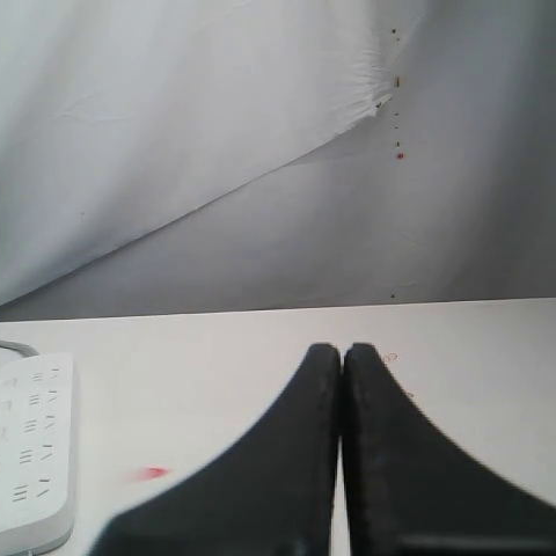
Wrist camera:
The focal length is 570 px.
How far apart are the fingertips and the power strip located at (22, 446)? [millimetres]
423 millimetres.

